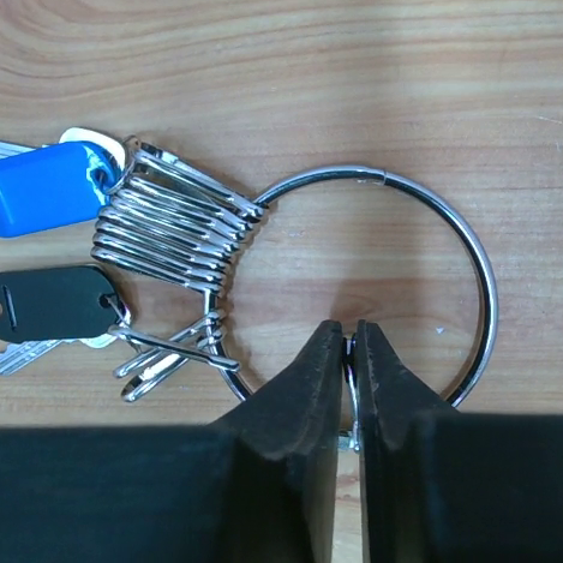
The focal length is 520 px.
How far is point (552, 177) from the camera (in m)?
0.137
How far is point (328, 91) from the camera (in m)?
0.137
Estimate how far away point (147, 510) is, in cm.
3.1
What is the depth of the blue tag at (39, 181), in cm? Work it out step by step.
True span ≈ 2.2 cm
Endpoints: (32, 151), (50, 228)
Span in the image = √((50 - 32)² + (228 - 151)²) = 79 px
Distance from the camera = focal length · true span / span in the image = 520 · 2.2 / 79 = 14.5 cm
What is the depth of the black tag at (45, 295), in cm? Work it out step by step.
True span ≈ 2.1 cm
Endpoints: (44, 269), (49, 338)
Span in the image = √((49 - 44)² + (338 - 269)²) = 69 px
Distance from the camera = focal length · true span / span in the image = 520 · 2.1 / 69 = 15.8 cm
